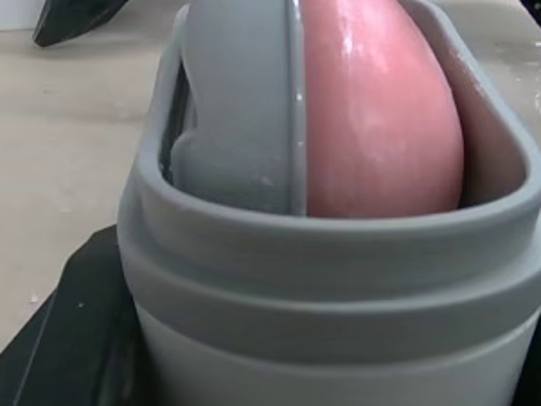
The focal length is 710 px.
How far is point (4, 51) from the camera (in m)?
0.291
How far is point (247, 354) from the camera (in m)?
0.060
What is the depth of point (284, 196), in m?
0.062
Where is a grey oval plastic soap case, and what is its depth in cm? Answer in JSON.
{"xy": [338, 360], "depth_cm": 5.9}
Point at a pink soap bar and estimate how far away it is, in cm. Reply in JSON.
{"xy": [387, 141], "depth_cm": 6.6}
